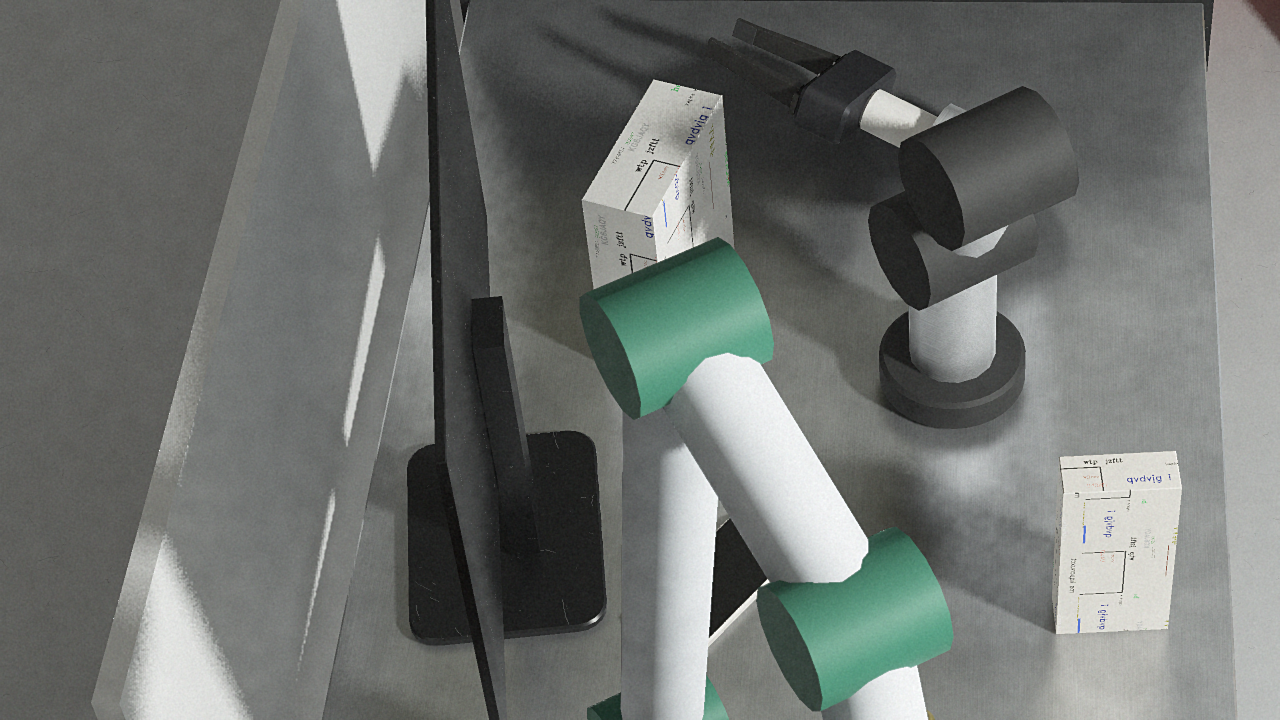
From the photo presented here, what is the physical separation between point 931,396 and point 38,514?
4.251 ft

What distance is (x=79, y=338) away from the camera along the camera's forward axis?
11.615 feet

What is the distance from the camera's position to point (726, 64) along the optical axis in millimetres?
2706

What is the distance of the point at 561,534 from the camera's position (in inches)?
97.34

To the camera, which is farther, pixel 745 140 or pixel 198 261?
pixel 198 261

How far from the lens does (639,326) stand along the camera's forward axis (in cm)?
159.7

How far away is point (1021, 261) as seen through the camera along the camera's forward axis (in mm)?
2427

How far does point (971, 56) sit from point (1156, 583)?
2.373 ft

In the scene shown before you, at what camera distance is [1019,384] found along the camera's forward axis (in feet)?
8.304

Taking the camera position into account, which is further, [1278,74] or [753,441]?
[1278,74]

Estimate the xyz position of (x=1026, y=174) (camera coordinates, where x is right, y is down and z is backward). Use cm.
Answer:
(30.9, -14.8, -226.7)

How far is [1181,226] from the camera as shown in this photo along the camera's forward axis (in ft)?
8.758

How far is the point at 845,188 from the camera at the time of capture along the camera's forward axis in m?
2.738

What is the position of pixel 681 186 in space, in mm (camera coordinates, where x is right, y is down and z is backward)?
(36, -152, -2479)

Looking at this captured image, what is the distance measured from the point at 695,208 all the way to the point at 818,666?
98.9 cm

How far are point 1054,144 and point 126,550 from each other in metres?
1.448

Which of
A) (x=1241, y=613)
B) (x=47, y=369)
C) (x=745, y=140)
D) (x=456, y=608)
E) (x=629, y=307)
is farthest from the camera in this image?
(x=47, y=369)
